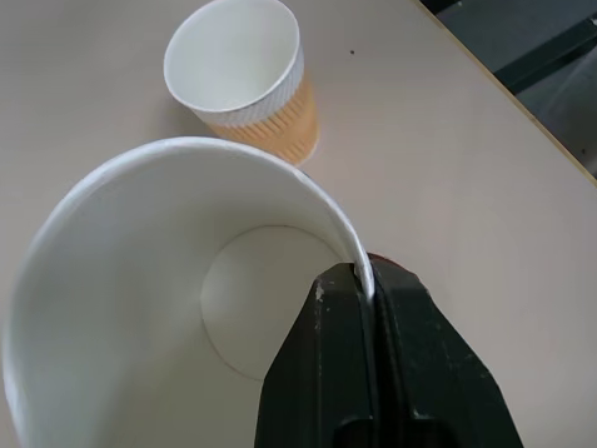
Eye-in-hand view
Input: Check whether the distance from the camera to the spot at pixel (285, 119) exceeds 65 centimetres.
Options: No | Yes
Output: No
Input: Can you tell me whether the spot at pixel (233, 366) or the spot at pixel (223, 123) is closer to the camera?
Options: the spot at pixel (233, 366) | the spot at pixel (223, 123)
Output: the spot at pixel (233, 366)
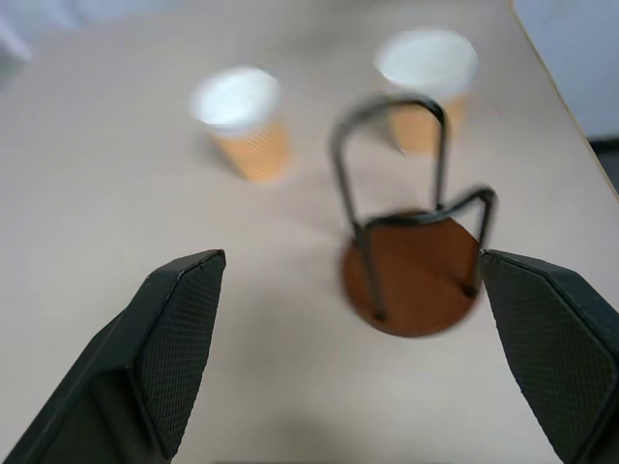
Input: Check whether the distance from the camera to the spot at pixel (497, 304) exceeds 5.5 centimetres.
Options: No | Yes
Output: Yes
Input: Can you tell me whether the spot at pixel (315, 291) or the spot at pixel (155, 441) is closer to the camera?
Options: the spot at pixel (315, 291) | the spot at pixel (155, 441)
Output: the spot at pixel (155, 441)
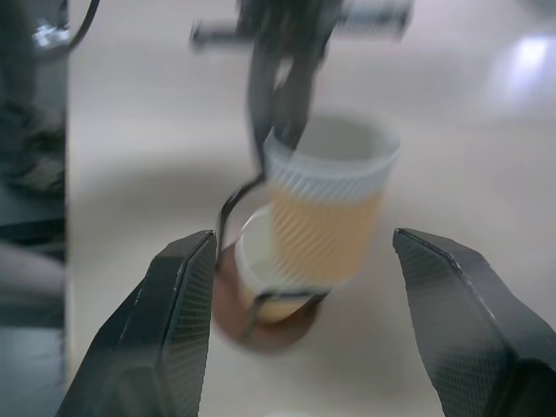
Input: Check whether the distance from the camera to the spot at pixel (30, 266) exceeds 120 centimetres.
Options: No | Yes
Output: No
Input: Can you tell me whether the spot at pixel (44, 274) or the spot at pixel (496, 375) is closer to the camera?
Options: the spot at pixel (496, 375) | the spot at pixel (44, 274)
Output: the spot at pixel (496, 375)
